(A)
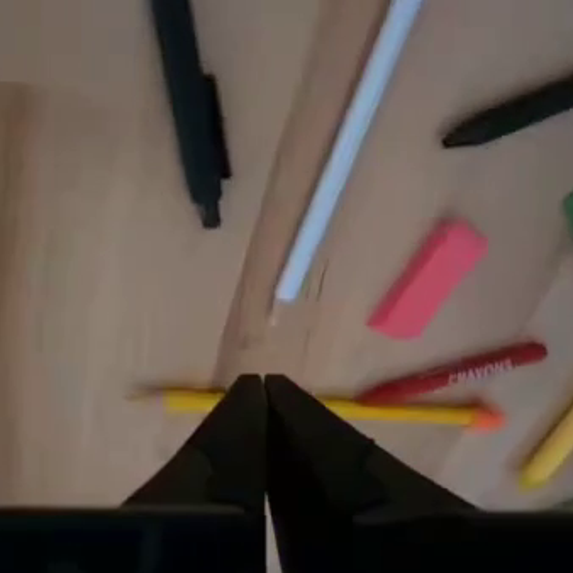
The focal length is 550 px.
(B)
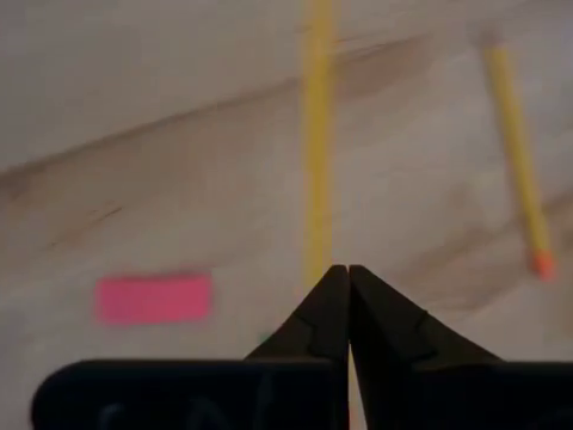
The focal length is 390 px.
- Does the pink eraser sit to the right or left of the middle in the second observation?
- left
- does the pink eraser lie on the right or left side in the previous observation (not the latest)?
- right
